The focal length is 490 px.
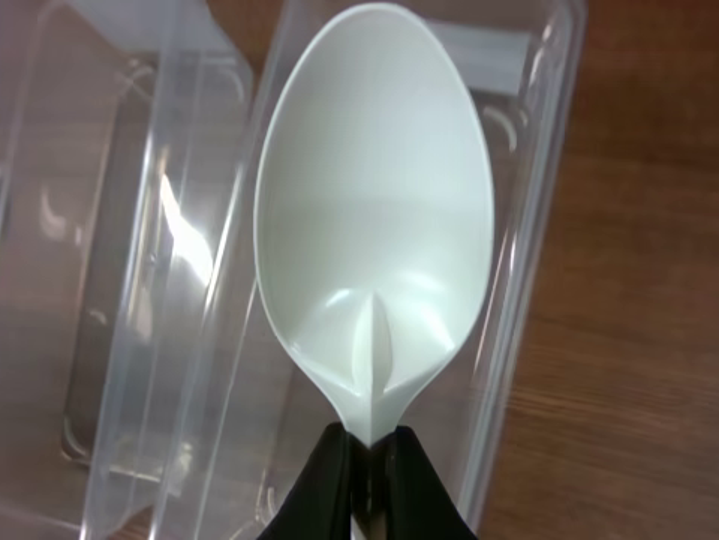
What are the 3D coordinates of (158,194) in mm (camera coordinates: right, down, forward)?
(-142, -54, 346)

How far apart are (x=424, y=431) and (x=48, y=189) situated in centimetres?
32.7

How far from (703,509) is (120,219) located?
1.311ft

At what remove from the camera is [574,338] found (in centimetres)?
27.1

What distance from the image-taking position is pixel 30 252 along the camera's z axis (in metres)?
0.369

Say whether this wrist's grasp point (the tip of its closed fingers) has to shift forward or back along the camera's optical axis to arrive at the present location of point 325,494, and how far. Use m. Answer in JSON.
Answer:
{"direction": "back", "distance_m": 0.029}

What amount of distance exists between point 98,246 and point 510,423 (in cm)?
30.5

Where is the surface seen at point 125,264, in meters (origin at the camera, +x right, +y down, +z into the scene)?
(-0.166, -0.004, 0.347)

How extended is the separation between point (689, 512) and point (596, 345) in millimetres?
95

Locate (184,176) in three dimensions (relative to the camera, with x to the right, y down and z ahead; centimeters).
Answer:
(-12.2, -6.6, 34.2)

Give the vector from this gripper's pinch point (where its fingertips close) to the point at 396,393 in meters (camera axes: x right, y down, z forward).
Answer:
(0.005, -0.012, -0.007)

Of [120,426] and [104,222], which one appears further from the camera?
[104,222]

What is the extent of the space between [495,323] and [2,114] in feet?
1.351

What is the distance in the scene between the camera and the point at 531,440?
0.271m

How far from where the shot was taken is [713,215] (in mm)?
261

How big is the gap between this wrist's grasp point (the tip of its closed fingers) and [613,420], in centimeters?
22.1

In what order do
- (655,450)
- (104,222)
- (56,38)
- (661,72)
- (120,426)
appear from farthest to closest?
(56,38)
(104,222)
(120,426)
(661,72)
(655,450)

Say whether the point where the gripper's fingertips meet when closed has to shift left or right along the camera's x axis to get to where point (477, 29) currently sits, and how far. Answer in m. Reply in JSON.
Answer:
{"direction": "right", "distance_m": 0.055}

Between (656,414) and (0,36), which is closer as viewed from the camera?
(656,414)

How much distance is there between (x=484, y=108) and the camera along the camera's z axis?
0.297 m

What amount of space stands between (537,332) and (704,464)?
10.7 centimetres

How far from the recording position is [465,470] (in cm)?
27.7

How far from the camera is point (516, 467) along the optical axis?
271 millimetres

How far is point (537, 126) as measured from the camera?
11.36 inches

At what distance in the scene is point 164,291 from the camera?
33.6 centimetres

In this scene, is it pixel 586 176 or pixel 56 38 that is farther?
pixel 56 38

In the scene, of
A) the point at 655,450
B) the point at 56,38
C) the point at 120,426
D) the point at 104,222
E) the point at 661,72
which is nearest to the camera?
the point at 655,450
